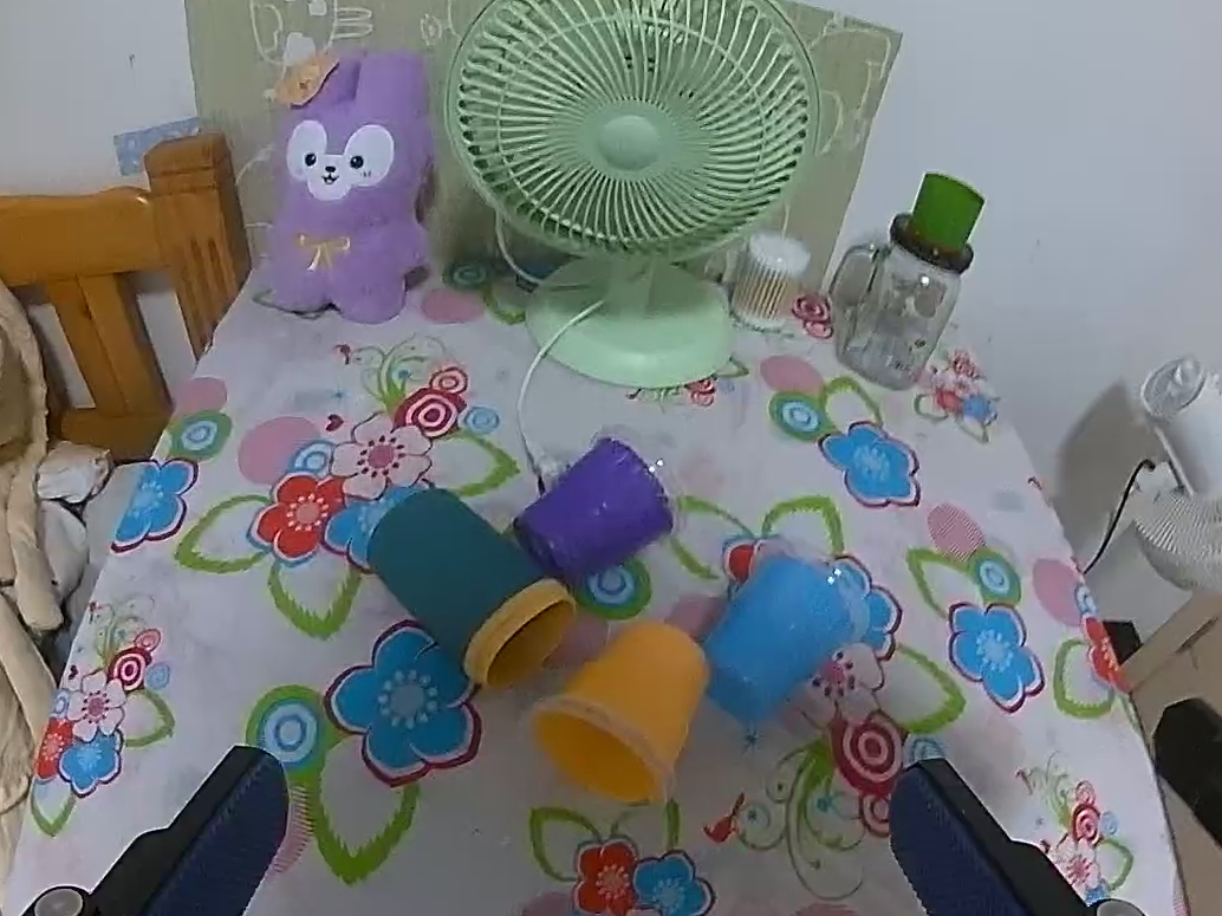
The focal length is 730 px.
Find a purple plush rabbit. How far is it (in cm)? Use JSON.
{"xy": [356, 149], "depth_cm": 48.1}
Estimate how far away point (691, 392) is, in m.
0.555
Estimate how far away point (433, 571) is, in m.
0.371
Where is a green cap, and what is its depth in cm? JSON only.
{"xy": [947, 208], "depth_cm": 46.9}
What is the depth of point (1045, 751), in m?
0.388
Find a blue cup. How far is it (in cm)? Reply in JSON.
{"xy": [784, 624], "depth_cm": 36.1}
